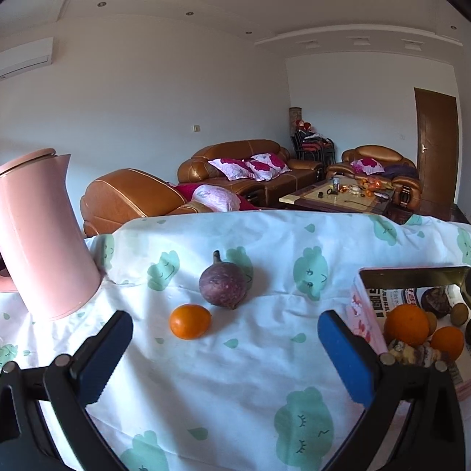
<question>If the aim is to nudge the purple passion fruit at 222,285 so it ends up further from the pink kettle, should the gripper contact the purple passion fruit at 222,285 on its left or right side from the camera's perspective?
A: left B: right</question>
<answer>A</answer>
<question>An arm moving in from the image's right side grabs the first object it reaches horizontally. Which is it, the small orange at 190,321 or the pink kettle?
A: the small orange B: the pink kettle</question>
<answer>A</answer>
